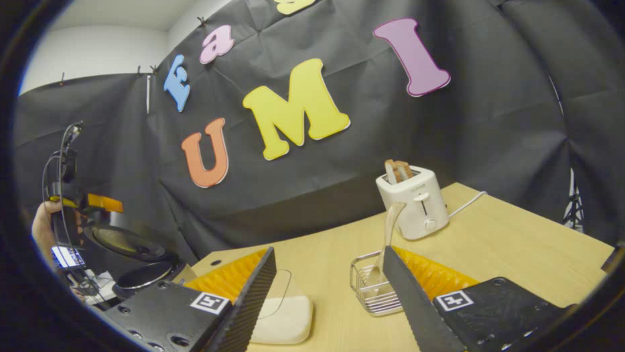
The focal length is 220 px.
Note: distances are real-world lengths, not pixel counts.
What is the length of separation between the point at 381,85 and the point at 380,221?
0.492 m

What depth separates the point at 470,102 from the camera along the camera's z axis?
0.534m

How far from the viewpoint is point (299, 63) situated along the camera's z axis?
2.325ft

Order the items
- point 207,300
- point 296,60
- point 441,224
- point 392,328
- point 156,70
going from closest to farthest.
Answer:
point 207,300, point 392,328, point 441,224, point 296,60, point 156,70

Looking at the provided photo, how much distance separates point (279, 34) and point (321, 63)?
10.56 inches

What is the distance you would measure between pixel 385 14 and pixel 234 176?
0.928 metres

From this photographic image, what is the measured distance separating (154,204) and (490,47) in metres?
1.763

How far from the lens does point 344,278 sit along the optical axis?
1.433 feet

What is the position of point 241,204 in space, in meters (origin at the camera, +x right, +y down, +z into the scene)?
(-0.300, 0.137, 0.892)

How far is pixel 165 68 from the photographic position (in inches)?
39.42

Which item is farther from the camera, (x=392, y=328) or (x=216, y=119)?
(x=216, y=119)

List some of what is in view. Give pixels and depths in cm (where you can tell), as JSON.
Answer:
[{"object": "black rice cooker lid", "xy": [123, 237]}, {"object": "white lidded box", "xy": [284, 314], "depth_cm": 32.5}, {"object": "wire chopstick holder", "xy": [369, 289]}, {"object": "white toaster", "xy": [414, 200], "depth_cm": 43.5}, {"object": "pale wooden spoon", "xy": [390, 224]}]

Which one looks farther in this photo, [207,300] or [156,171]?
[156,171]

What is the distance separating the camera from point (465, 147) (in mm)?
587

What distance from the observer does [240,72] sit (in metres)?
0.807

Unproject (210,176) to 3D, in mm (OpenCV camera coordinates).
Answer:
(-474, 5, 945)

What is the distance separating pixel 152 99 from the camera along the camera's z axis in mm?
1063

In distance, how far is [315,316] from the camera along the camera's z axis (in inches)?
13.00
